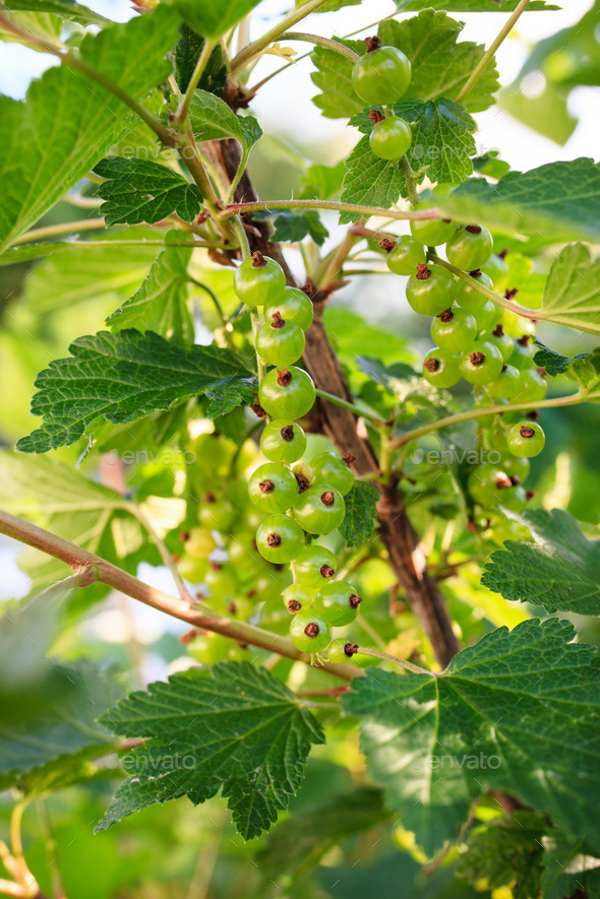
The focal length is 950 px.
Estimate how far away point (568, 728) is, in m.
0.126
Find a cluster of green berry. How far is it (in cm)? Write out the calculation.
Position in the image: (284, 469)
Opposite edges: (259, 253), (320, 649)
Span in pixels = √((320 − 259)² + (649 − 253)²) = 401 px
Physical span ≈ 5.8 cm
Depth = focal length × physical span / span in pixels = 950 × 5.8 / 401 = 13.7 cm
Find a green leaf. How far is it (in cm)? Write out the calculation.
Position in the image: (125, 382)
Opposite edges: (32, 406), (239, 356)
Span in pixels = √((239 − 32)² + (406 − 356)²) = 213 px
Physical span ≈ 3.3 cm
Depth = focal length × physical span / span in pixels = 950 × 3.3 / 213 = 14.7 cm
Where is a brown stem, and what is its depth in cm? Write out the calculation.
Position in the image: (347, 433)
Opposite edges: (221, 140), (448, 660)
Span in pixels = √((448 − 221)² + (660 − 140)²) = 567 px
Physical span ≈ 10.3 cm
Depth = focal length × physical span / span in pixels = 950 × 10.3 / 567 = 17.3 cm
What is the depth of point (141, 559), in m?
0.200
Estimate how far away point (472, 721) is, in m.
0.130
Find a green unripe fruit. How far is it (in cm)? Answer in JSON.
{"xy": [380, 74], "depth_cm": 13.7}
